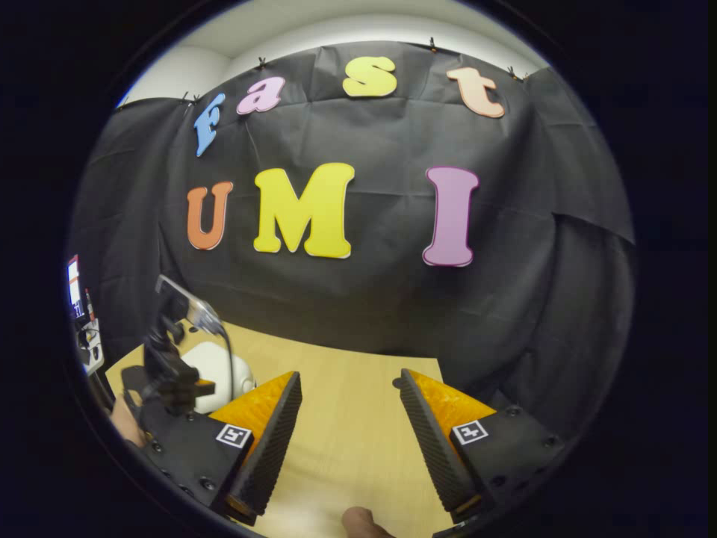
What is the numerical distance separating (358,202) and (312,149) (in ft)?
0.846

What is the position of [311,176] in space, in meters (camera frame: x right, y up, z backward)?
(-0.140, 0.331, -0.710)

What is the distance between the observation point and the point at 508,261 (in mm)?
665

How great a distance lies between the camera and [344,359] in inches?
30.48

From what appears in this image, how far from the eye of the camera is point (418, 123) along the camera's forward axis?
0.610 meters

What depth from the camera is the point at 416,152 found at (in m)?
0.633

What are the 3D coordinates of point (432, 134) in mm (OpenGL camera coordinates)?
(222, 463, -611)

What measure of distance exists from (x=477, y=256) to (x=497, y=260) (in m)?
0.071

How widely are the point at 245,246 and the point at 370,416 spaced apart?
2.462 ft

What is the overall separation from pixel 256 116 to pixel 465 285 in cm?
101.4

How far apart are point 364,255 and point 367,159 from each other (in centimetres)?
32.9

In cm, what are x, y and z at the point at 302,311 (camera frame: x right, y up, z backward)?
(-19.1, -16.2, -82.0)

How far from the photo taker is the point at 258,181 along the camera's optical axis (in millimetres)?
749

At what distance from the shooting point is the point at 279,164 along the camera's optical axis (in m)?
0.730

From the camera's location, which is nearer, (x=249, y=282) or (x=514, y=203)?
(x=514, y=203)

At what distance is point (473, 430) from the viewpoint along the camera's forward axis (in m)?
0.064

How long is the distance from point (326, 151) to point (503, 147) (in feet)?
1.818

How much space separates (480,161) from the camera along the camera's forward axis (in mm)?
602

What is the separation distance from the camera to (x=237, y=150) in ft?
2.492
